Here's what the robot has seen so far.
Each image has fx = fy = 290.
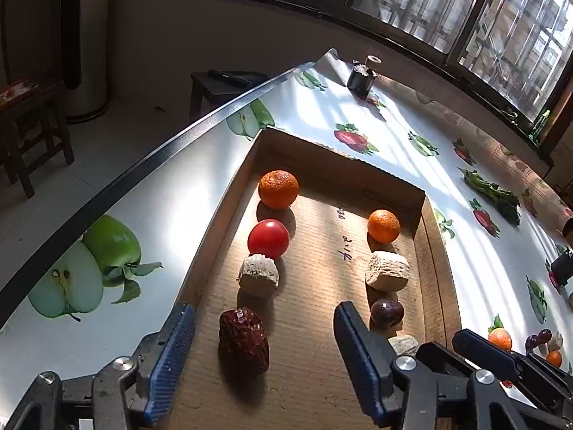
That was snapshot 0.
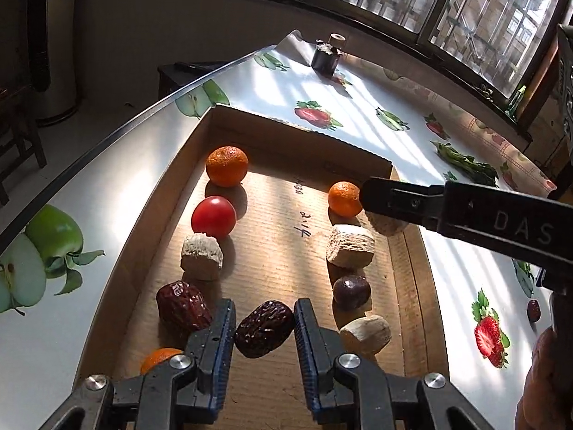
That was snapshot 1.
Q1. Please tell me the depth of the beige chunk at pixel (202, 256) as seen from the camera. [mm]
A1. It's 164 millimetres away.

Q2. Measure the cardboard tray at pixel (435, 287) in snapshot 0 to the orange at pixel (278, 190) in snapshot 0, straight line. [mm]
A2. 172 millimetres

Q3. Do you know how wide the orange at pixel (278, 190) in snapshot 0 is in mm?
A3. Approximately 35 millimetres.

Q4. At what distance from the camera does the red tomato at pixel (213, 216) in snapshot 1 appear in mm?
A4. Close to 186 millimetres.

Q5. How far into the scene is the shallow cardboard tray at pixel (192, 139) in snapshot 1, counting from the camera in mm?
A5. Roughly 226 millimetres from the viewpoint.

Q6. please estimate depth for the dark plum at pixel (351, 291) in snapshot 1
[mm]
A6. About 182 millimetres from the camera.

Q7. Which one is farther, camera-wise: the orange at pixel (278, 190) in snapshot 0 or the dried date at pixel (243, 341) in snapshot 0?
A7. The orange, by depth.

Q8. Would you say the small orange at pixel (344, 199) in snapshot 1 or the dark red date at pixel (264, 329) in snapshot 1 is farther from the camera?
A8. I think the small orange.

